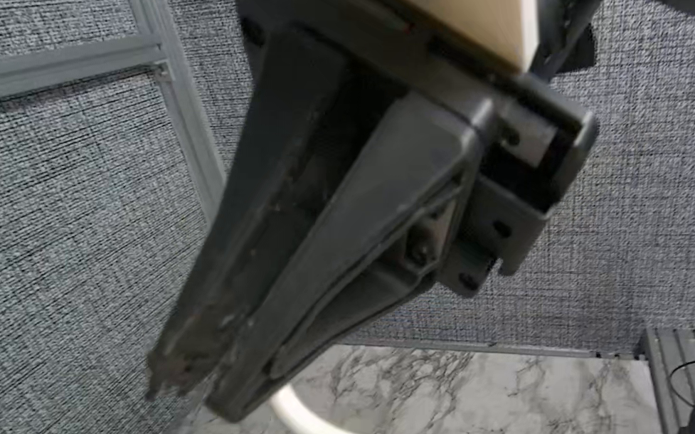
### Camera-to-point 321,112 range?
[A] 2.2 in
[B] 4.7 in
B

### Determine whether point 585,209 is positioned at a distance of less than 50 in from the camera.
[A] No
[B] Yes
B

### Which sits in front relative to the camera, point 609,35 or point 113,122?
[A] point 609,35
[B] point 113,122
A

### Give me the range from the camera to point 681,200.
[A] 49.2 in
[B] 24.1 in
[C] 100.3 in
B

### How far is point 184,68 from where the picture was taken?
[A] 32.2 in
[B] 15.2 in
A

